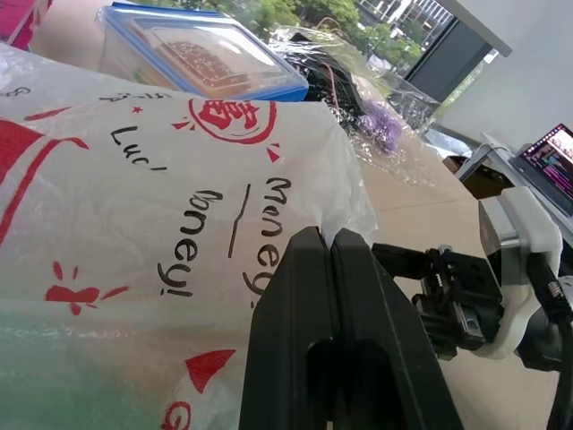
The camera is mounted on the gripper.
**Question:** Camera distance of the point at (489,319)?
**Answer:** The point at (489,319) is at a depth of 201 millimetres.

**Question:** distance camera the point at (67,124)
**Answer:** The camera is separated from the point at (67,124) by 132 millimetres.

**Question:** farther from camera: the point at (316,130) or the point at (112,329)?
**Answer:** Seen from the camera, of the point at (316,130) and the point at (112,329) the further one is the point at (316,130).

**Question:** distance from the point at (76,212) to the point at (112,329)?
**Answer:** The segment joining the point at (76,212) and the point at (112,329) has a length of 39 millimetres.

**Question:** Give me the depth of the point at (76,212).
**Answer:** The range from the camera to the point at (76,212) is 108 millimetres.

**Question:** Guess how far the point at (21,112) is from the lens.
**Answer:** The distance between the lens and the point at (21,112) is 133 millimetres.

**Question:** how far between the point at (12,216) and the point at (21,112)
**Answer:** The 3D distance between the point at (12,216) and the point at (21,112) comes to 53 millimetres.

